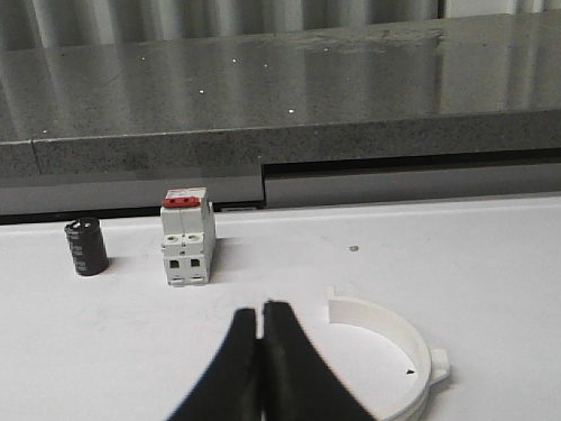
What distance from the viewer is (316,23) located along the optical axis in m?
1.06

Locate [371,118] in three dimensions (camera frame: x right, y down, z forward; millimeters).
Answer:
(90, -91, 549)

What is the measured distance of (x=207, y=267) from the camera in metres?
0.48

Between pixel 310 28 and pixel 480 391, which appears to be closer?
pixel 480 391

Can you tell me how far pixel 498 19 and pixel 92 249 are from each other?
84.6 cm

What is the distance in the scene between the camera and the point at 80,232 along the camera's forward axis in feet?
1.58

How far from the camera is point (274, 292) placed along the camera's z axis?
0.46 m

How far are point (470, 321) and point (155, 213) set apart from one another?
1.117 ft

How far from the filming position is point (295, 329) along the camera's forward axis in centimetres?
10.2

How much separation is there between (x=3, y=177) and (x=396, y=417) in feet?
1.50

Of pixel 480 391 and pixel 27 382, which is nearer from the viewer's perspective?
pixel 480 391

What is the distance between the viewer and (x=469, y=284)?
45.7 centimetres

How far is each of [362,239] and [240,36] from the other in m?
0.64

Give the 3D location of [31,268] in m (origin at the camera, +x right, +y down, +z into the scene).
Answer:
(-0.236, 0.055, 0.520)

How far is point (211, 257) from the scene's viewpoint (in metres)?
0.50

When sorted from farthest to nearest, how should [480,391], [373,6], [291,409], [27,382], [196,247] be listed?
[373,6] > [196,247] > [27,382] > [480,391] > [291,409]

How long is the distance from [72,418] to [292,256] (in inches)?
9.12

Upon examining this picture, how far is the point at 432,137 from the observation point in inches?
21.54

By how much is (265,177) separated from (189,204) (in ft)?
0.47

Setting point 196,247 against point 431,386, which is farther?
point 196,247

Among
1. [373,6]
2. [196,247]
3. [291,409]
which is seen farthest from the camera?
[373,6]

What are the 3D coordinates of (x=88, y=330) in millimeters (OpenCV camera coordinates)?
(-151, 94, 432)

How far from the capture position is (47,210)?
0.60 m
